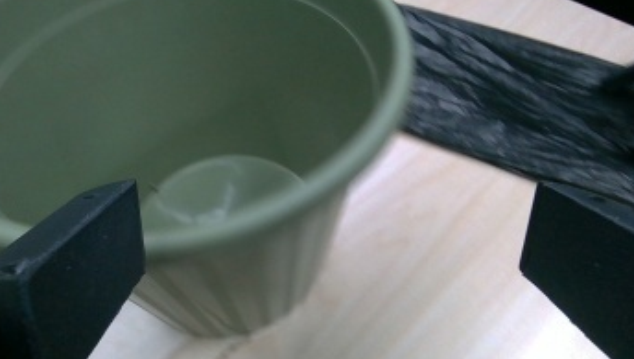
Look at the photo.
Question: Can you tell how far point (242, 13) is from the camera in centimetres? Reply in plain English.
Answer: Somewhere near 25.2 centimetres.

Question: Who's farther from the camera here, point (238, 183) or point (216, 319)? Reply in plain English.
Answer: That would be point (238, 183).

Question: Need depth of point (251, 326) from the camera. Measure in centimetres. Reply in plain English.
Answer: Maybe 27.2 centimetres.

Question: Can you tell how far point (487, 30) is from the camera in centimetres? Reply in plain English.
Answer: Depth: 50.5 centimetres.

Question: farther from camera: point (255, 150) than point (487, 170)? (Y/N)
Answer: N.

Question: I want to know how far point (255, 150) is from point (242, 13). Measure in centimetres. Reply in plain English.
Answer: Roughly 10.6 centimetres in a straight line.

